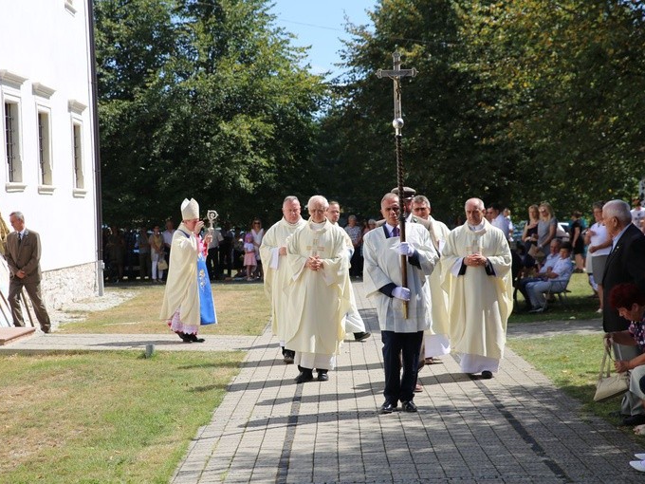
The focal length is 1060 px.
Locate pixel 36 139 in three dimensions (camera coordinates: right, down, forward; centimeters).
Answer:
(-598, -213, 2212)

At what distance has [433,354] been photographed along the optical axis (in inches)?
490

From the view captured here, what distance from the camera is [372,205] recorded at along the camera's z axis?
4312cm

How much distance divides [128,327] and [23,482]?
10.7 meters

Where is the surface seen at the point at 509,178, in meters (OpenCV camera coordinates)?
(6.12, -2.06, 34.76)

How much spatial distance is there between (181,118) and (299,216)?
2411 centimetres

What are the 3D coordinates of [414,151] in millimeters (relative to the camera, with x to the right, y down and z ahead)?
(3081, -3018, 35415)

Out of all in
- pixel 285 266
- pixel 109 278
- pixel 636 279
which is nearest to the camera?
pixel 636 279

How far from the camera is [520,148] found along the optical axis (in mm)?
32012

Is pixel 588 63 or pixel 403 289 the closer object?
pixel 403 289

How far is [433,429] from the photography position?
8.67 metres

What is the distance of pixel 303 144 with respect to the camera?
130ft

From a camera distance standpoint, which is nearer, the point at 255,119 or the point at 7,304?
the point at 7,304

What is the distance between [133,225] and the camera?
38.3m

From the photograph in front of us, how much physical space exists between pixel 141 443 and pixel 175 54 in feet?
107

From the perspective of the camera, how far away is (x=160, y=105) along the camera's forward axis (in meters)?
36.9

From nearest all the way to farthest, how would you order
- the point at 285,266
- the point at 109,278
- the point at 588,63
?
the point at 285,266, the point at 588,63, the point at 109,278

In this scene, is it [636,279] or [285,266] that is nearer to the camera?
[636,279]

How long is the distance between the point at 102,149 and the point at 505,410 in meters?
30.0

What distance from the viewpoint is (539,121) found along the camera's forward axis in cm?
1931

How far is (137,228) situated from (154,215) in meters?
1.49

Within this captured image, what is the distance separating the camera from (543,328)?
16182 mm

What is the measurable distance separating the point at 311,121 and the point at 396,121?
30.7m
